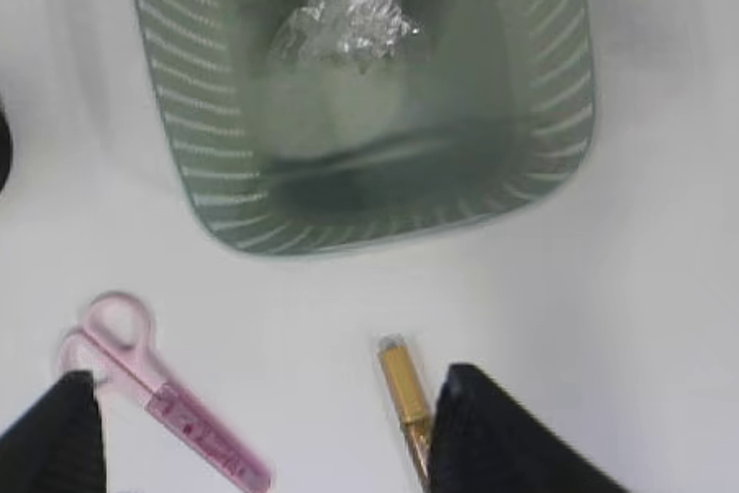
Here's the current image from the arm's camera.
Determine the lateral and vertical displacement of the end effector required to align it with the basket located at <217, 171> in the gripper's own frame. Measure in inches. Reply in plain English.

In the end effector's frame, pointing the fingers straight at the basket located at <217, 171> calls for a shift of 0.6 inches to the left and 1.8 inches down.

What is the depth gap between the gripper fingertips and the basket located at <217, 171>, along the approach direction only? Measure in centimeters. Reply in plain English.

The forward offset of the basket located at <217, 171> from the gripper's fingertips along the tool axis is 21.3 centimeters.

